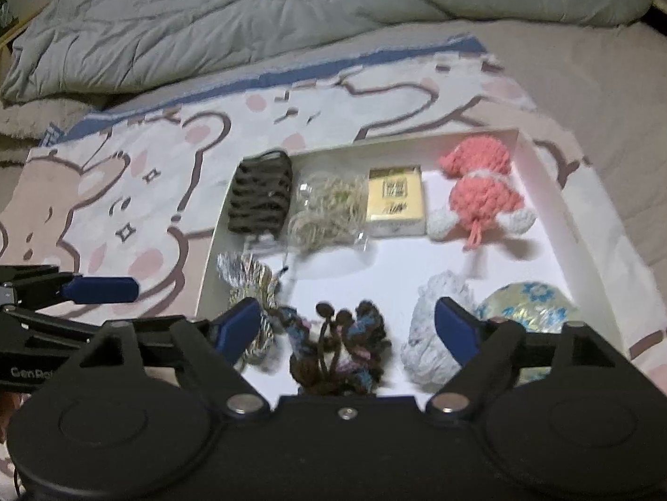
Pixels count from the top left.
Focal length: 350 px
Would the robot find the yellow card box at (396, 192) narrow enough for its fingers, which open to 20mm? Yes or no? No.
Vertically in the image, from the yellow card box at (396, 192) to the shallow white box at (385, 274): up or down? Down.
Work out the camera-relative left/right, up/down and forward/back move that takes the pink crochet toy at (484, 200) to the spot where the shallow white box at (385, 274) is. Left 85mm / down 65mm / forward 20mm.
